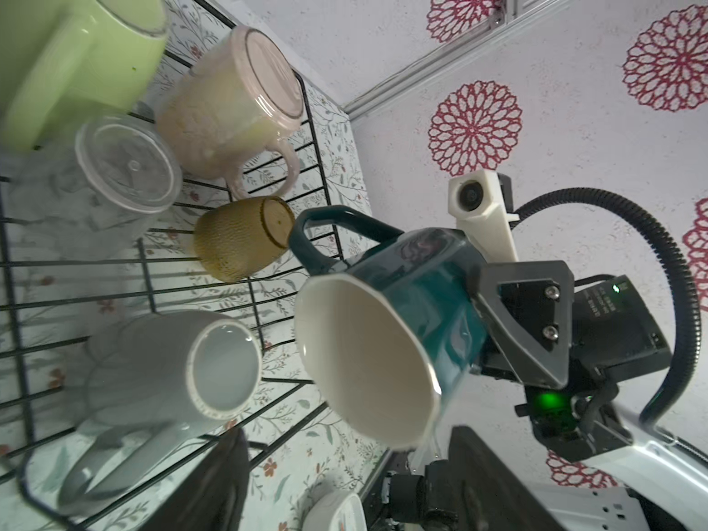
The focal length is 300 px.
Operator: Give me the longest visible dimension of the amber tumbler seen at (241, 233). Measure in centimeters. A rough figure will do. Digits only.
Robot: 10
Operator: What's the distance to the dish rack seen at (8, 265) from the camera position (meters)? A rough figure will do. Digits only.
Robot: 0.19
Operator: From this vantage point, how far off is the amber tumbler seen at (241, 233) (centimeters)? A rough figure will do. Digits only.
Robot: 28
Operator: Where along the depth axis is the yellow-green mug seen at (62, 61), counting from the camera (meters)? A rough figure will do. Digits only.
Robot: 0.16
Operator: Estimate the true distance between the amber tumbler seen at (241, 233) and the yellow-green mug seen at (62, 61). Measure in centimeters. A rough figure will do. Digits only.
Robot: 15
